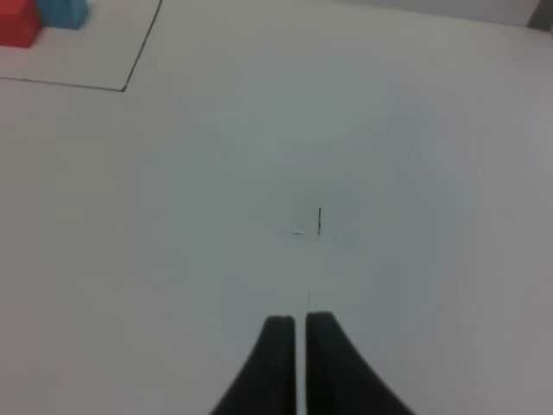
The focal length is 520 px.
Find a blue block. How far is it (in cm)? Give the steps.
Position in the image: (58, 13)
Edges: (40, 14), (86, 14)
Size in the image = 86 - 40 = 46 px
Physical size ≈ 4.7 cm
Depth = focal length × physical size / size in the image = 520 × 4.7 / 46 = 53.1 cm
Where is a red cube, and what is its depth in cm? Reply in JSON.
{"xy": [20, 21], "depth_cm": 51.3}
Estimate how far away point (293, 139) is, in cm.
49.3
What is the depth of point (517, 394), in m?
0.349
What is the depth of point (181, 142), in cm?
48.2
